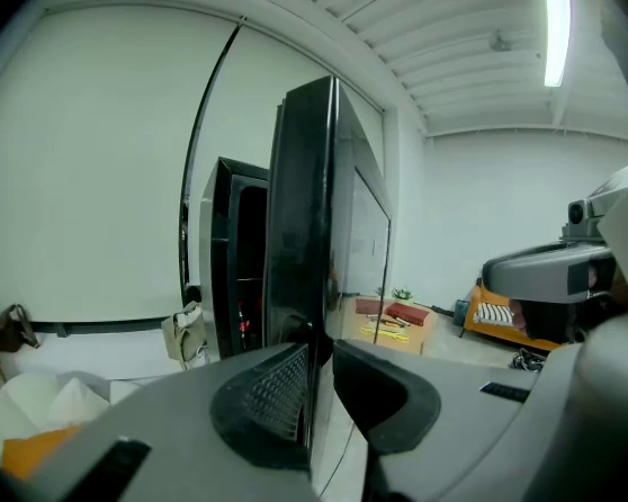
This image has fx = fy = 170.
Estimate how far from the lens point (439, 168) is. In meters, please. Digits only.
2.01
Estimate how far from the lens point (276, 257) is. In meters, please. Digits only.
0.11
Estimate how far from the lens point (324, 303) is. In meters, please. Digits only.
0.10
